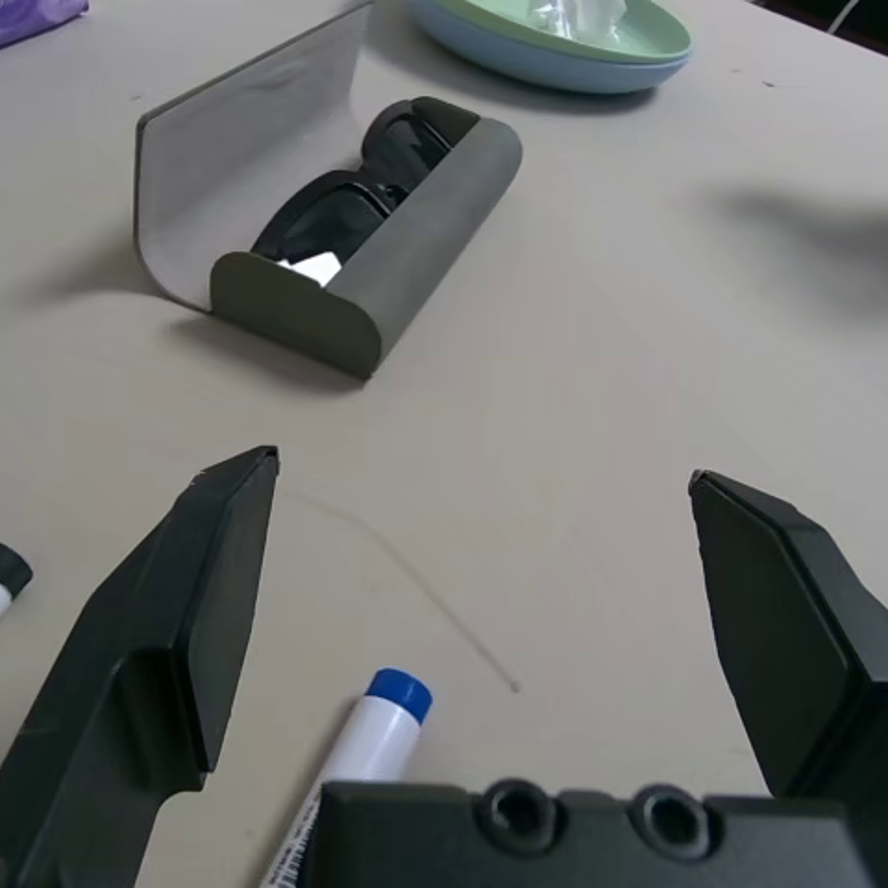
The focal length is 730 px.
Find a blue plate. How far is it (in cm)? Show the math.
Position in the image: (530, 63)
Edge pixels: (422, 28), (662, 81)
Apparent size = √((662 - 422)² + (81 - 28)²) = 246 px
True size ≈ 14.5 cm
Depth = focal length × true size / apparent size = 730 × 14.5 / 246 = 43.0 cm
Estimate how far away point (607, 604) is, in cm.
19.2
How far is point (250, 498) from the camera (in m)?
0.109
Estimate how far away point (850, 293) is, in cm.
33.5
